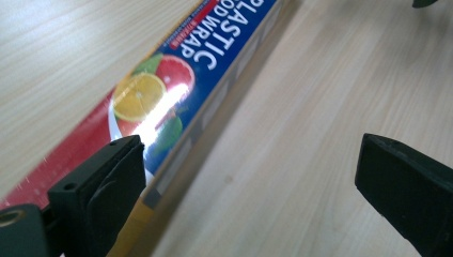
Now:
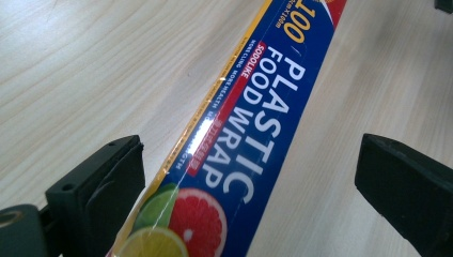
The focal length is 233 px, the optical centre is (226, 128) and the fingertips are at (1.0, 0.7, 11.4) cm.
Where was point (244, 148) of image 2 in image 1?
[211, 39]
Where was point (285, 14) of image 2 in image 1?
out of view
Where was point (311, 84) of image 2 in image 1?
[266, 8]
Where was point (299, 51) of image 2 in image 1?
out of view
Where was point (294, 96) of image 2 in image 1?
[253, 16]
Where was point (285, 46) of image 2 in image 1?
out of view
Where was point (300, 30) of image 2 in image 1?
out of view
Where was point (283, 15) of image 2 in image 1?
out of view
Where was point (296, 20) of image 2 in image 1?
out of view
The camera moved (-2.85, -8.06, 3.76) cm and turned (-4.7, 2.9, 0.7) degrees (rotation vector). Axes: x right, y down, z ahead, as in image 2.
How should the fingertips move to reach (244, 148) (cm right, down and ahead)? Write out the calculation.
Match in image 1: (211, 39)
Lens distortion: small
Corrected for the turn = (211, 39) rotated by (4.7, -2.9, -0.7) degrees = (197, 16)
Parallax in y = 16 - 148 = -132 px
Pixels from centre = 16 - 128 = -112 px
Depth = (focal length · move down - pixels from centre · move ahead) / parallax = (233 · (-8.06) - (-112) · 3.76) / (-132) = (-1877.98 - (-421.12)) / (-132) = -1456.86 / (-132) = 11.0 cm
Right of the camera = (x - centre x) · depth / focal length = (244 - 226) · 11.0 / 233 = 0.8 cm
Down from the camera = (y - centre y) · depth / focal length = (148 - 128) · 11.0 / 233 = 0.9 cm
From the fingertips = (right, down, depth) - fingertips = (0.8, 0.9, 11.0) - (1.0, 0.7, 11.4) = (-0.2, 0.2, -0.4) cm
If I closed now, would that point be between the fingertips? yes
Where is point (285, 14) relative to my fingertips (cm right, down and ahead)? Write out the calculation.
Match in image 1: out of view, so can't triangulate
Depth by eye ≈ 14.5 cm
Right of the camera = (x - centre x) · depth / focal length = (285 - 226) · 14.5 / 233 = 3.7 cm
Down from the camera = (y - centre y) · depth / focal length = (14 - 128) · 14.5 / 233 = -7.1 cm
From the fingertips = (right, down, depth) - fingertips = (3.7, -7.1, 14.5) - (1.0, 0.7, 11.4) = (2.7, -7.8, 3.1) cm
If I closed now, would that point be between the fingertips? no
